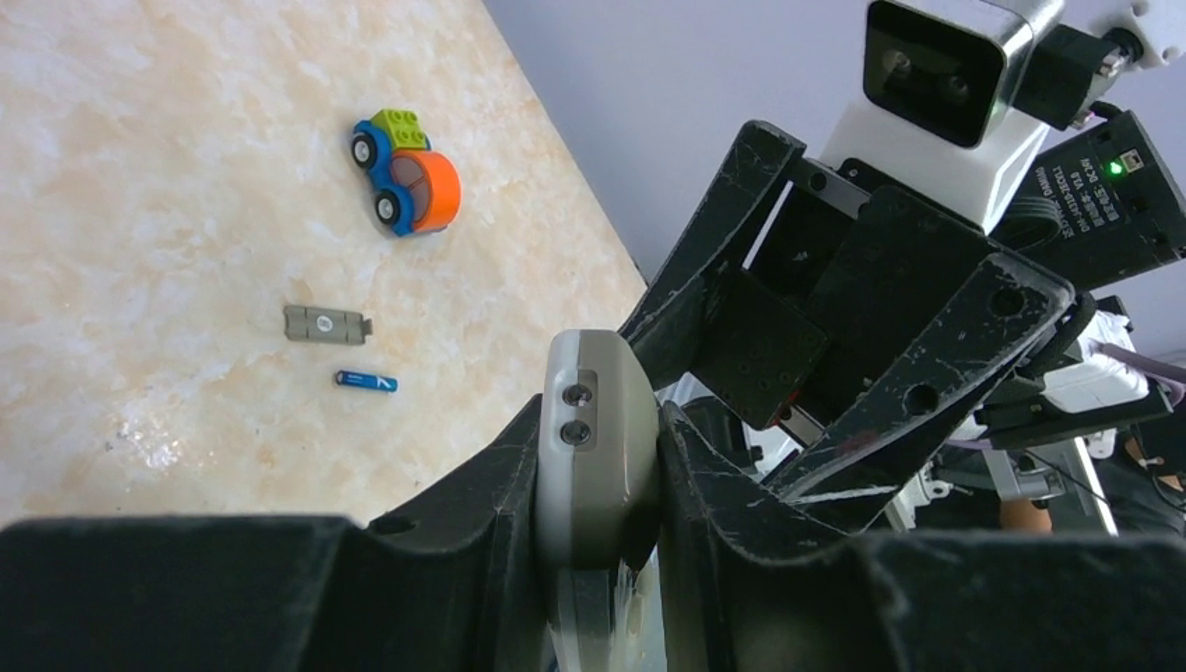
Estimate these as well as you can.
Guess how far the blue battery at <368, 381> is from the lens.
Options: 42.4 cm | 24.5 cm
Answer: 42.4 cm
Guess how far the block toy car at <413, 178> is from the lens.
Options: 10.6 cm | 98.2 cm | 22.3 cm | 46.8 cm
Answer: 46.8 cm
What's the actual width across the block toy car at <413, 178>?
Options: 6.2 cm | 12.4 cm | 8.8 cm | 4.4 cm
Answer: 6.2 cm
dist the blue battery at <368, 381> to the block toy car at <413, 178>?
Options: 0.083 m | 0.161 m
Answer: 0.161 m
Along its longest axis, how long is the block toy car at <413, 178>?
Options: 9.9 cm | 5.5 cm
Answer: 9.9 cm
